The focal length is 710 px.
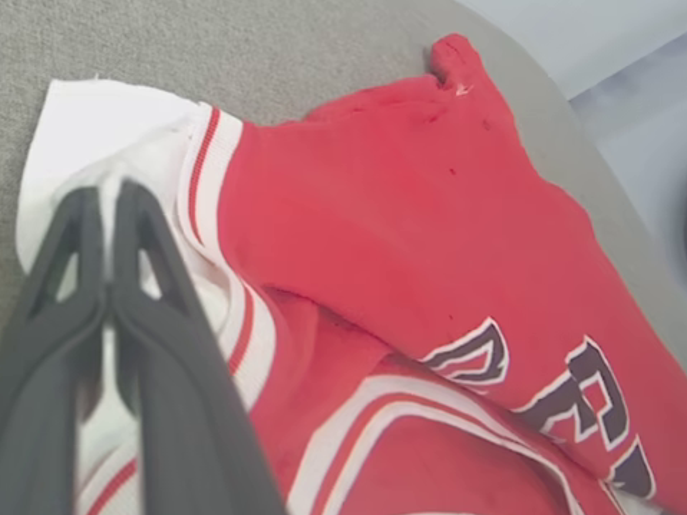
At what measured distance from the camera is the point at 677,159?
1297 millimetres

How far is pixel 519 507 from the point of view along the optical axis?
281 mm

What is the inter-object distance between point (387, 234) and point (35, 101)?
136 millimetres

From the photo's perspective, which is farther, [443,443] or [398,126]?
[398,126]

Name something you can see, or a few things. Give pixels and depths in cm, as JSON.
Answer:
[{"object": "garment", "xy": [439, 197], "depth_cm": 34.0}]

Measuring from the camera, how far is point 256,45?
298mm

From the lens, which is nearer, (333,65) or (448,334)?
(448,334)

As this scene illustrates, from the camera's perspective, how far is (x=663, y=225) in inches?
52.66

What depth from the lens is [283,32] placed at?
322 mm

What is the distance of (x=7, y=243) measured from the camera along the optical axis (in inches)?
6.37

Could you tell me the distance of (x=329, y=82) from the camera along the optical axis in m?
0.33

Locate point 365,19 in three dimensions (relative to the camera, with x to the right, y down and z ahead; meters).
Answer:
(0.013, -0.132, 0.398)

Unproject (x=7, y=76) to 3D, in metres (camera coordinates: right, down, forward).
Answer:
(-0.093, -0.051, 0.182)

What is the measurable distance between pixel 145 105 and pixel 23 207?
5.6 cm

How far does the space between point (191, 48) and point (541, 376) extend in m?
0.18

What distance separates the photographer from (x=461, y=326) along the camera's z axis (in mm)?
274

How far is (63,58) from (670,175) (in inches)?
49.69
